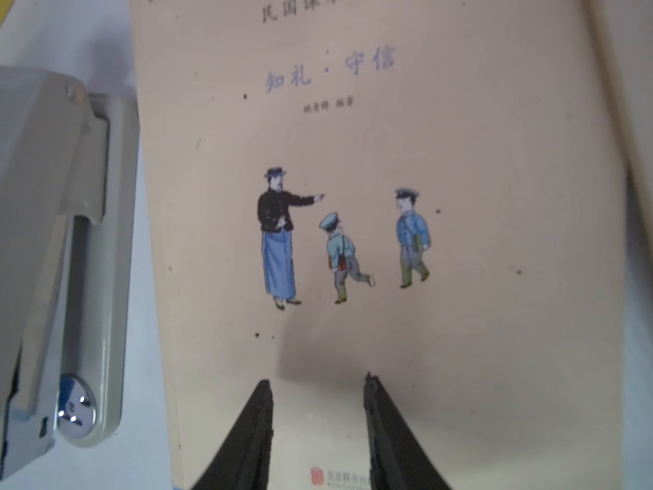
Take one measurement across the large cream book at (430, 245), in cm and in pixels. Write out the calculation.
True size ≈ 15.8 cm
Edge pixels: (152, 245), (623, 245)
Size in pixels = 623 - 152 = 471 px
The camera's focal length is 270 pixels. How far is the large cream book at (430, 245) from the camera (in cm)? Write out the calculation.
Distance = focal length × true size / size in pixels = 270 × 15.8 / 471 = 9.1 cm
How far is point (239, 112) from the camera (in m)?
0.102
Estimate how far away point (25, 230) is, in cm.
9.2
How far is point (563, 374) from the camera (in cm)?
8.0
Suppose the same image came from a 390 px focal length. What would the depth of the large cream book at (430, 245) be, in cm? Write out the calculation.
Distance = focal length × true size / size in pixels = 390 × 15.8 / 471 = 13.1 cm
